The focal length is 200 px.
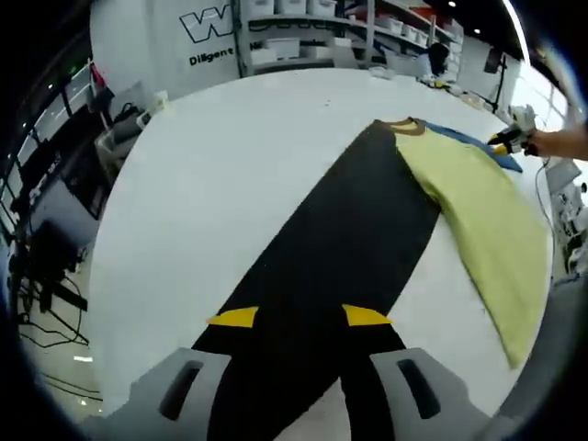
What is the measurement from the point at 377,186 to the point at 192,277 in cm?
21.5

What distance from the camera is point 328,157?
25.0cm

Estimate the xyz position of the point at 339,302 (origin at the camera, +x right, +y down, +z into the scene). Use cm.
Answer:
(2.9, 5.8, 12.6)

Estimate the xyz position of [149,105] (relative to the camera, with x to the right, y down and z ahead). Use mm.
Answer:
(-1483, -1146, 1258)

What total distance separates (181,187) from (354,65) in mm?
2292

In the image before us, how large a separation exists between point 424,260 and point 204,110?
571 millimetres

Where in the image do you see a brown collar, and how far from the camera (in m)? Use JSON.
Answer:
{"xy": [404, 127], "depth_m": 0.318}

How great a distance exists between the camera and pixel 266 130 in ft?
1.02

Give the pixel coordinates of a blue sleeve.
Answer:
[459, 138]

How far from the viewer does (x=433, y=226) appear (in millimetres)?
174

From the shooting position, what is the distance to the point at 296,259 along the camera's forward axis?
0.520ft

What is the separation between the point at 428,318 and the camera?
12.1 cm

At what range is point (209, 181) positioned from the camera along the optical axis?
230 mm

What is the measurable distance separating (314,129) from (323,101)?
0.17 meters

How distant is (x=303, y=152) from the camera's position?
0.26 meters

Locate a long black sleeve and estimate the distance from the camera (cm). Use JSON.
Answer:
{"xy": [349, 220], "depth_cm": 18.2}

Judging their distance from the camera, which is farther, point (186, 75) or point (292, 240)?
point (186, 75)

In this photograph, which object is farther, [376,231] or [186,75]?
[186,75]

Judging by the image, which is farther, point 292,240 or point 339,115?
point 339,115

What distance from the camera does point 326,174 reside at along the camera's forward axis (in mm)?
226

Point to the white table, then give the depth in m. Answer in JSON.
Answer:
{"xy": [211, 184], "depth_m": 0.226}
